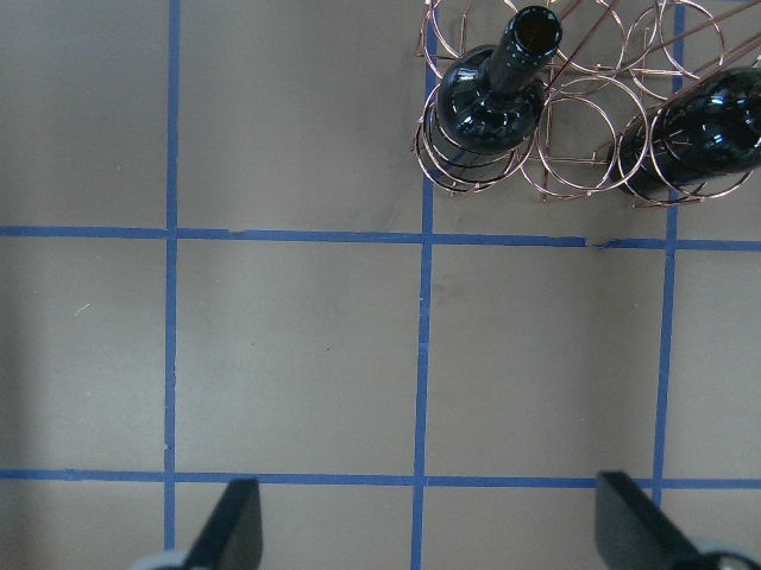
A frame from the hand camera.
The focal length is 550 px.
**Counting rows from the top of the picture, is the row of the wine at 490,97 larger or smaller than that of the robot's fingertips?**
Smaller

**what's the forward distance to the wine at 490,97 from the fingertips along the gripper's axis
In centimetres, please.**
~19.5cm

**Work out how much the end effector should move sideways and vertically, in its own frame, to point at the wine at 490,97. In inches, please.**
Right: 2.1in; up: 6.2in

